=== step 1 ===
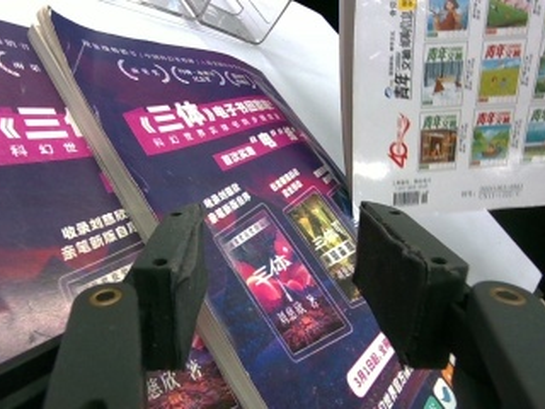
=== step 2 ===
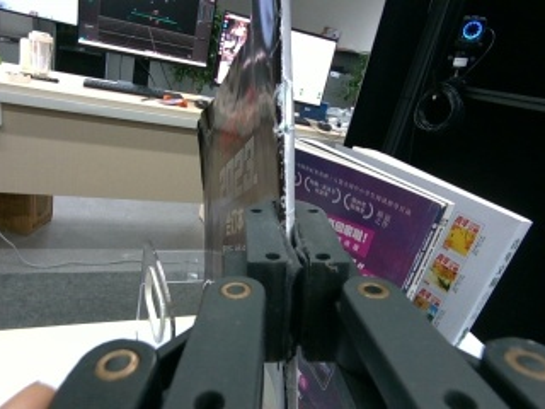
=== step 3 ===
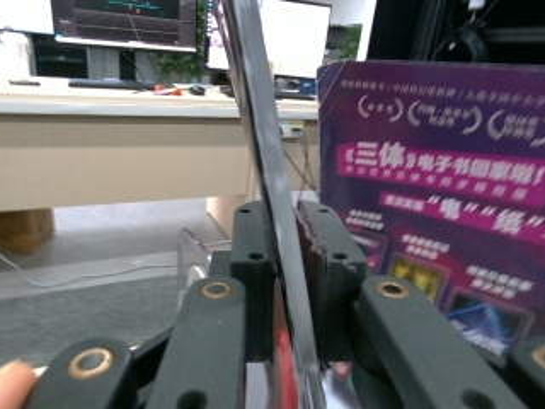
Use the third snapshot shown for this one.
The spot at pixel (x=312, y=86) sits 195 centimeters from the camera.
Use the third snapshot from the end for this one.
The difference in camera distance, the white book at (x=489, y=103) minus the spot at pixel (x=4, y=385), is 18 centimeters.
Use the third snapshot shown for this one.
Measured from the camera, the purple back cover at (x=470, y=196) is 22 centimeters away.
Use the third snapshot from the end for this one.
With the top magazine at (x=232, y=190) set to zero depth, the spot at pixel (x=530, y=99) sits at 6 centimeters.
